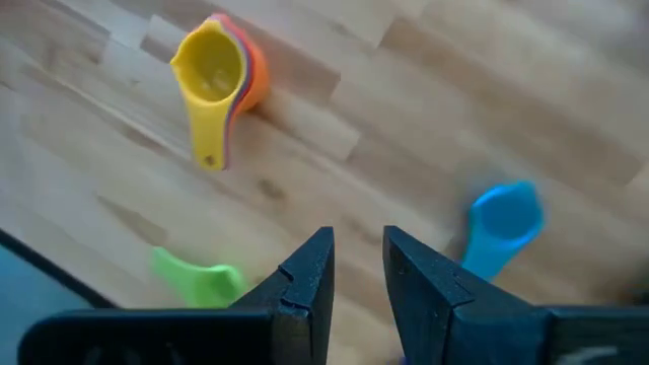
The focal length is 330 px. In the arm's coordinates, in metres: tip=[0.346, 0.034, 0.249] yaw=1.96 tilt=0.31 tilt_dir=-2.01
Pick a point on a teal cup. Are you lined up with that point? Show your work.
Teal cup: pixel (501, 227)
Going straight down, the gripper lands at: (391, 170)
Error right in the picture ≈ 0.110 m
Error up in the picture ≈ -0.053 m
Picture right, in the arm's axes = (cos(yaw), sin(yaw)) = (cos(1.96), sin(1.96)) = (-0.379, 0.925)
Picture up, in the arm's axes = (-sin(yaw), cos(yaw)) = (-0.925, -0.379)
Move = error right · picture right + error up · picture up = 0.110 · (-0.379, 0.925) + (-0.053) · (-0.925, -0.379) = (0.007, 0.122) m
Target = tip + move = (0.346, 0.034) + (0.007, 0.122) = (0.353, 0.156) m
Distance to move = √(0.007² + 0.122²) = 0.122 m
Lined up (within 0.02 m)? 0.122 ≥ 0.02, so no
